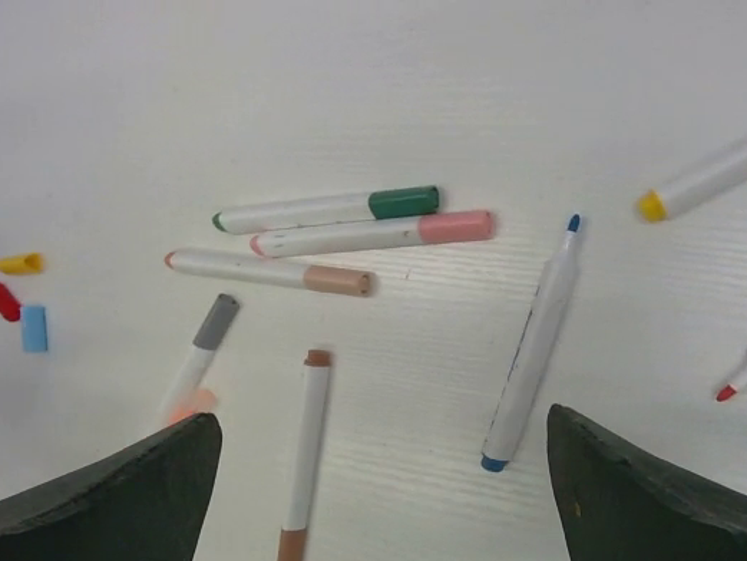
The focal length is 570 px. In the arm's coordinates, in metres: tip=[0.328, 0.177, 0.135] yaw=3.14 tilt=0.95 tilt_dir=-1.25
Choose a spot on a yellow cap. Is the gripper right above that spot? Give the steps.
Yellow cap: pixel (27, 264)
Going straight down, the gripper lands at: (491, 392)
Gap right in the picture ~ -0.300 m
Gap up in the picture ~ 0.078 m
Picture right, in the arm's axes = (cos(yaw), sin(yaw)) = (cos(3.14), sin(3.14)) = (-1.000, 0.002)
Picture up, in the arm's axes = (-sin(yaw), cos(yaw)) = (-0.002, -1.000)
Move = gap right * picture right + gap up * picture up = -0.300 * (-1.000, 0.002) + 0.078 * (-0.002, -1.000) = (0.300, -0.079) m
Target = tip + move = (0.328, 0.177) + (0.300, -0.079) = (0.628, 0.098) m
Distance to move = sqrt(0.300**2 + (-0.079)**2) = 0.310 m
Lined up (within 0.02 m)? 0.310 >= 0.02, so no
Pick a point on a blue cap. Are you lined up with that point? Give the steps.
Blue cap: pixel (492, 465)
Going straight down, the gripper lands at: (491, 392)
Gap right in the picture ~ 0.000 m
Gap up in the picture ~ -0.032 m
Picture right, in the arm's axes = (cos(yaw), sin(yaw)) = (cos(3.14), sin(3.14)) = (-1.000, 0.002)
Picture up, in the arm's axes = (-sin(yaw), cos(yaw)) = (-0.002, -1.000)
Move = gap right * picture right + gap up * picture up = 0.000 * (-1.000, 0.002) + (-0.032) * (-0.002, -1.000) = (0.000, 0.032) m
Target = tip + move = (0.328, 0.177) + (0.000, 0.032) = (0.328, 0.209) m
Distance to move = sqrt(0.000**2 + 0.032**2) = 0.032 m
Lined up (within 0.02 m)? 0.032 >= 0.02, so no
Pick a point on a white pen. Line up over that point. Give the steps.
White pen: pixel (559, 273)
Going straight down, the gripper lands at: (491, 392)
Gap right in the picture ~ 0.031 m
Gap up in the picture ~ 0.049 m
Picture right, in the arm's axes = (cos(yaw), sin(yaw)) = (cos(3.14), sin(3.14)) = (-1.000, 0.002)
Picture up, in the arm's axes = (-sin(yaw), cos(yaw)) = (-0.002, -1.000)
Move = gap right * picture right + gap up * picture up = 0.031 * (-1.000, 0.002) + 0.049 * (-0.002, -1.000) = (-0.031, -0.049) m
Target = tip + move = (0.328, 0.177) + (-0.031, -0.049) = (0.297, 0.128) m
Distance to move = sqrt((-0.031)**2 + (-0.049)**2) = 0.058 m
Already lined up (within 0.02 m)? 0.058 >= 0.02, so no
